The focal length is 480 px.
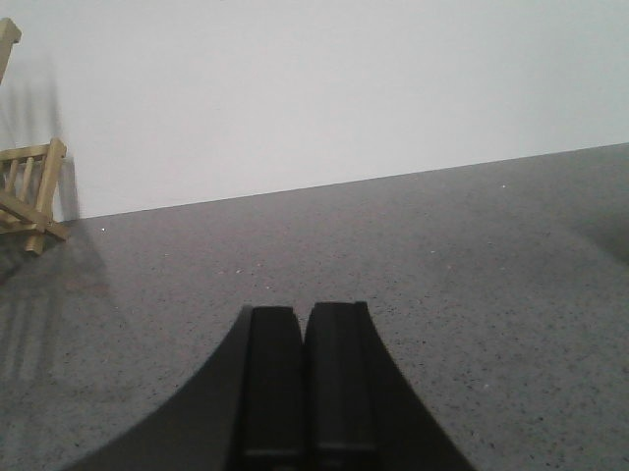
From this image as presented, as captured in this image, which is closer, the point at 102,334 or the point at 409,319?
the point at 409,319

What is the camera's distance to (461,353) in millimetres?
313

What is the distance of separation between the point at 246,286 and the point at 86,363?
0.144 meters

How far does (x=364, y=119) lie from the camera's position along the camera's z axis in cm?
69.5

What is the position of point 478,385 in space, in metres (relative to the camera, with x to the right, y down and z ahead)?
(0.098, 0.098, 0.284)

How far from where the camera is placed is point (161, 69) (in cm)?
67.1

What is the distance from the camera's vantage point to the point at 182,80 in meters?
0.676

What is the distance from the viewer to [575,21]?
0.650 metres

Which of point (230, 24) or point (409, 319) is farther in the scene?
point (230, 24)

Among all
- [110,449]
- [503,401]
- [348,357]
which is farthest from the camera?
[503,401]

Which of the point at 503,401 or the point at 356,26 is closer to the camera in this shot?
the point at 503,401

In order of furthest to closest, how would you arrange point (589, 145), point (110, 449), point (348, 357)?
point (589, 145)
point (348, 357)
point (110, 449)

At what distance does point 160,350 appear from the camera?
1.195 feet

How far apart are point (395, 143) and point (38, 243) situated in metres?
0.498

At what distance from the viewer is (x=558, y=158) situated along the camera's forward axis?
68.7 centimetres

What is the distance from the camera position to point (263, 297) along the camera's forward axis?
421mm

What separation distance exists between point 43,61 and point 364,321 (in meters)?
0.721

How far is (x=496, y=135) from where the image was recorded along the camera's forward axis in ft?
2.304

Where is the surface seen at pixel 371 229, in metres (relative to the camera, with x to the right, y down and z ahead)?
(0.070, 0.014, 0.539)

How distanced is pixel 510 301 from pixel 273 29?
0.472m

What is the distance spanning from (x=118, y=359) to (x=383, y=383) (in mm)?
326

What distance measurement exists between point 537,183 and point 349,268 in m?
0.298

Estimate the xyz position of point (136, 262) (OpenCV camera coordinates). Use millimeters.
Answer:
(-193, 51, 543)
